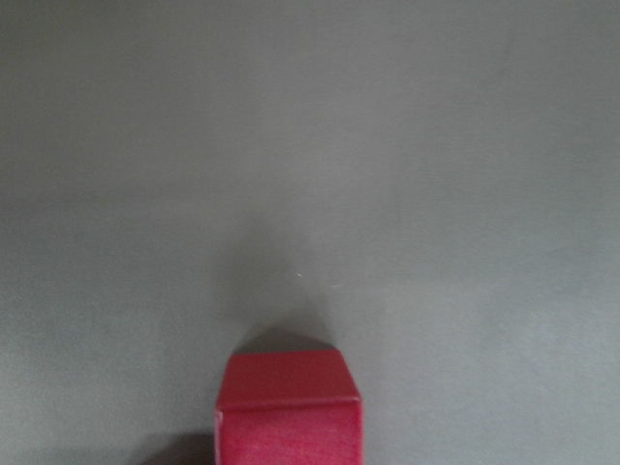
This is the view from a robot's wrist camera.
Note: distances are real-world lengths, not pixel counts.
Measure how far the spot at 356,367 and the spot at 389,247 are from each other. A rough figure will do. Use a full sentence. Taking depth into account, the spot at 356,367 and the spot at 389,247 are 0.06 m apart.
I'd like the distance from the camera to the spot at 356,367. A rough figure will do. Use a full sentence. From the viewpoint of this photo, the spot at 356,367 is 0.20 m away.
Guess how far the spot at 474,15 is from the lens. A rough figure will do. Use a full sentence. In camera coordinates, the spot at 474,15 has a depth of 0.19 m.
